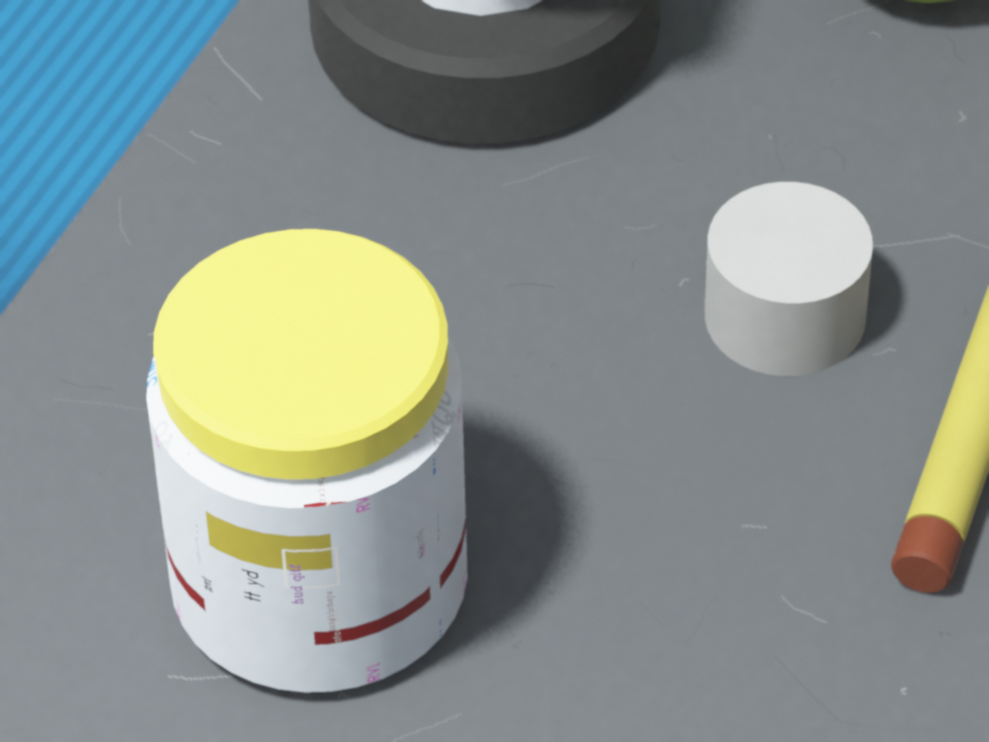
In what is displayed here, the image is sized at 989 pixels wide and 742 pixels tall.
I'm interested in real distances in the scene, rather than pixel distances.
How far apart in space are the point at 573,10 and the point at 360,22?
0.06 meters

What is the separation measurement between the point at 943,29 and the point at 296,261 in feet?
0.92

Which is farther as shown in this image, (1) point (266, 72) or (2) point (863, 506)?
(1) point (266, 72)

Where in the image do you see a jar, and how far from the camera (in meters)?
[309, 460], 0.931 meters

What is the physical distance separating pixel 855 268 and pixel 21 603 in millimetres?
244

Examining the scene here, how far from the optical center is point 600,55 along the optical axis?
3.669ft

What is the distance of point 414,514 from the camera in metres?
0.96

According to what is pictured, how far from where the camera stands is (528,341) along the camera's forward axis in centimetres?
108.3

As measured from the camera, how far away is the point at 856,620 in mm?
1018

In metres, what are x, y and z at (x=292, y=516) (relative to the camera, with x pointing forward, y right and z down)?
(0.942, -0.049, 0.036)

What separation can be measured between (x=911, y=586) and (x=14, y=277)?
1.38m

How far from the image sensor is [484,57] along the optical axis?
3.634ft

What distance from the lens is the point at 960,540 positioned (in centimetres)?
102.1

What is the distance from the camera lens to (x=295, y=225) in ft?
3.65

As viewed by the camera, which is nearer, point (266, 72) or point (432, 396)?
point (432, 396)

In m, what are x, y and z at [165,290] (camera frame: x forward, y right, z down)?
(1.097, -0.094, -0.023)

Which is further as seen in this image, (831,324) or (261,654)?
(831,324)

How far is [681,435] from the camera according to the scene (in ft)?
3.48
